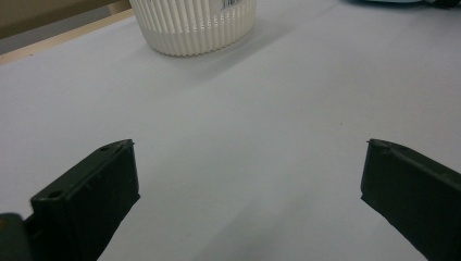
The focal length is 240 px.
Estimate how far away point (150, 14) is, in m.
0.246
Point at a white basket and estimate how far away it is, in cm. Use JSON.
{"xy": [189, 27], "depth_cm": 25.0}
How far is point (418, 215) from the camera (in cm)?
6.5
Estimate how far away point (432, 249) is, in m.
0.062
